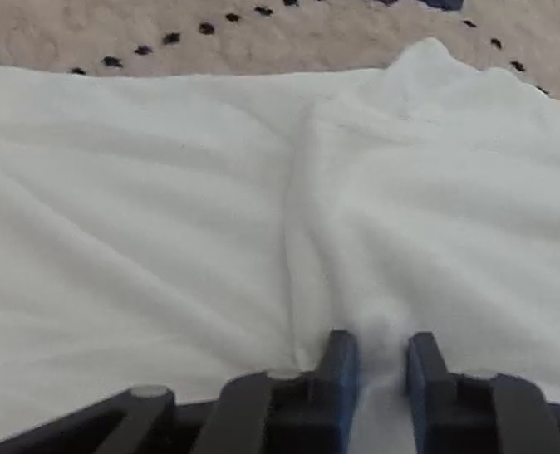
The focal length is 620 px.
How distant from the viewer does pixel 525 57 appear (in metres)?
0.269

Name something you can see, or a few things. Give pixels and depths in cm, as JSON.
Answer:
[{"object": "white garment", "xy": [69, 214], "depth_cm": 17.0}]

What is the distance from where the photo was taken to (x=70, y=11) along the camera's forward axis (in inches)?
8.82

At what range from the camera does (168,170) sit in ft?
0.617

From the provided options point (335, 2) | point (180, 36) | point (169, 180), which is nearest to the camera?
point (169, 180)

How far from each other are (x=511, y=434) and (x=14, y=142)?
15.8 centimetres

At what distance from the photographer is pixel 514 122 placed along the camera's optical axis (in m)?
0.222

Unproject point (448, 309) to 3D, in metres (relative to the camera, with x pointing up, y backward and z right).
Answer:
(-0.023, -0.161, 0.045)

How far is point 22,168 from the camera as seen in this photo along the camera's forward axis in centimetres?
17.2

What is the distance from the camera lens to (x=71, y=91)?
195 mm

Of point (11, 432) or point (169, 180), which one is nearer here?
point (11, 432)

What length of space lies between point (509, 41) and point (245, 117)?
0.149 meters

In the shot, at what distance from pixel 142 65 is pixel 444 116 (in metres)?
0.112

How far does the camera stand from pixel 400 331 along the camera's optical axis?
156 mm

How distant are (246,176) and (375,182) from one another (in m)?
0.040

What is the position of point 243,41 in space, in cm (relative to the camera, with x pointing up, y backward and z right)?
(7.2, -23.5, -1.6)

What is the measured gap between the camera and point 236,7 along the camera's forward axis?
0.246 metres

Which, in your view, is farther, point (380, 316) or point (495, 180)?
point (495, 180)
